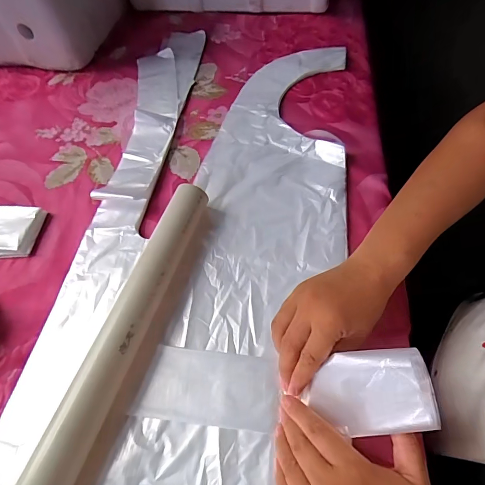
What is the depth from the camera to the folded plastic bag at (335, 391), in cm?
28.8
